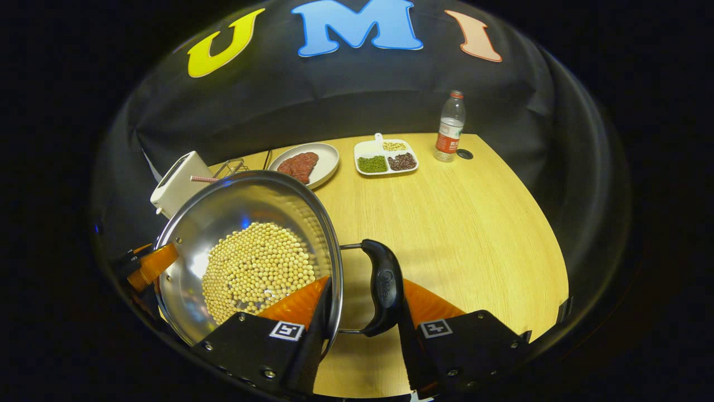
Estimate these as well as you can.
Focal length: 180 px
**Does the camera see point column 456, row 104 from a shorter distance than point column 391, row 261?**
No.

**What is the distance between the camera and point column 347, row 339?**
19.2 cm.

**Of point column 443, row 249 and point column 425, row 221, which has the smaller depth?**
Point column 443, row 249.

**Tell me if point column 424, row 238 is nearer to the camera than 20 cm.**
No.

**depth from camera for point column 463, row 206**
33.4 cm.

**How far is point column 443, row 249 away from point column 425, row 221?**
7.1 cm.

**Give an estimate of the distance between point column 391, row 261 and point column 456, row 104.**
42.1 cm.

